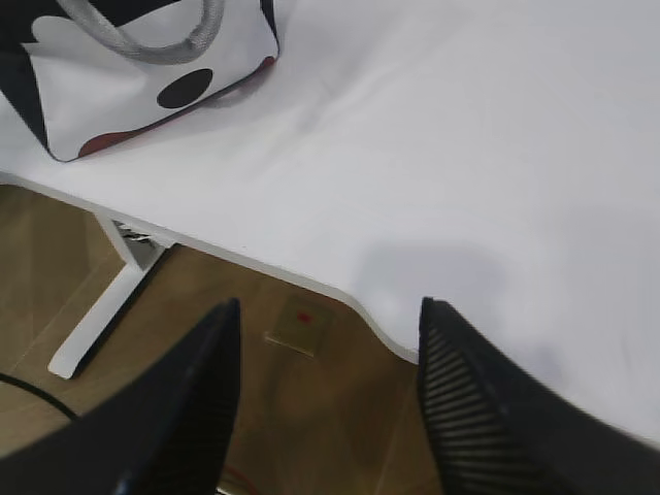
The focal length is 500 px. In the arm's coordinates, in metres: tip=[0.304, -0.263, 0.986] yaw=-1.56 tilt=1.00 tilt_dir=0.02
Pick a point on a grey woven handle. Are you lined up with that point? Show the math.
Grey woven handle: at (80, 15)
Spot straight below the gripper: (329, 464)
Gap right in the picture ≈ -0.153 m
Gap up in the picture ≈ 0.251 m
Picture right, in the arm's axes = (cos(yaw), sin(yaw)) = (cos(-1.56), sin(-1.56)) = (0.011, -1.000)
Picture up, in the arm's axes = (-sin(yaw), cos(yaw)) = (1.000, 0.011)
Move = gap right * picture right + gap up * picture up = -0.153 * (0.011, -1.000) + 0.251 * (1.000, 0.011) = (0.249, 0.156) m
Goal = tip + move = (0.304, -0.263) + (0.249, 0.156) = (0.553, -0.107) m
Distance to move = sqrt(0.249^2 + 0.156^2) = 0.294 m
Lined up (within 0.02 m)? 0.294 >= 0.02, so no
